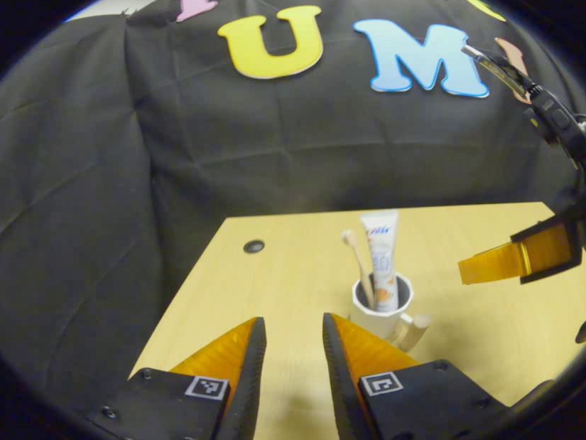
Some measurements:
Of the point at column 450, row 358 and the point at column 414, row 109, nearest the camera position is the point at column 450, row 358.
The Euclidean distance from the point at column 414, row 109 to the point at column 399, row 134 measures 10.1 cm.
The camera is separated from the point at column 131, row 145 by 71.1 cm.
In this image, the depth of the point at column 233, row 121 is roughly 63.4 cm.
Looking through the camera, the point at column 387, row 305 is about 26.4 cm away.
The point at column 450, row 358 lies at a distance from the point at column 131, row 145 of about 120.9 cm.
